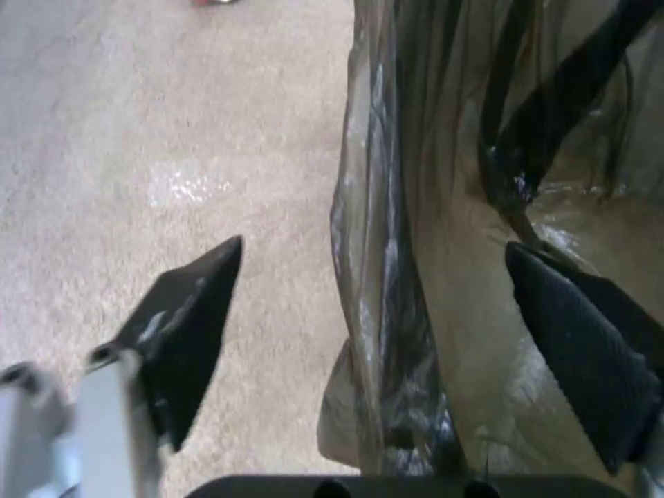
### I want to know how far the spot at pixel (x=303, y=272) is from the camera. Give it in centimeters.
Roughly 33 centimeters.

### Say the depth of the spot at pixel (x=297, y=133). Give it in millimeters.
Roughly 380 millimeters.

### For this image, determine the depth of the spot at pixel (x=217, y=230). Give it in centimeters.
Roughly 36 centimeters.

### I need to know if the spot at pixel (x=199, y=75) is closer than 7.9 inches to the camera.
No.

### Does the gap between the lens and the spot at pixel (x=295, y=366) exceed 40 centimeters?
No.

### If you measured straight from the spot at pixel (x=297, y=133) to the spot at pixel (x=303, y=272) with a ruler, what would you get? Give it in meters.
Roughly 0.12 meters.

